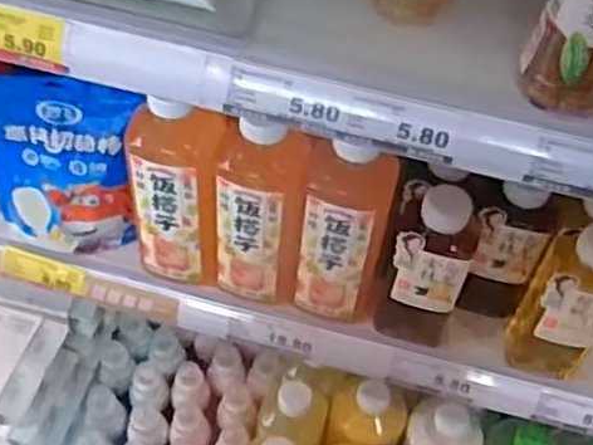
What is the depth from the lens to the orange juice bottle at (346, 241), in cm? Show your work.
Opposite edges: (357, 140), (331, 321)
Actual size parallel to the image plane ≈ 16.6 cm
Size in pixels = √((357 - 331)² + (321 - 140)²) = 183 px
Focal length ≈ 800 px
Depth = focal length · actual size / size in pixels = 800 · 16.6 / 183 = 72.6 cm
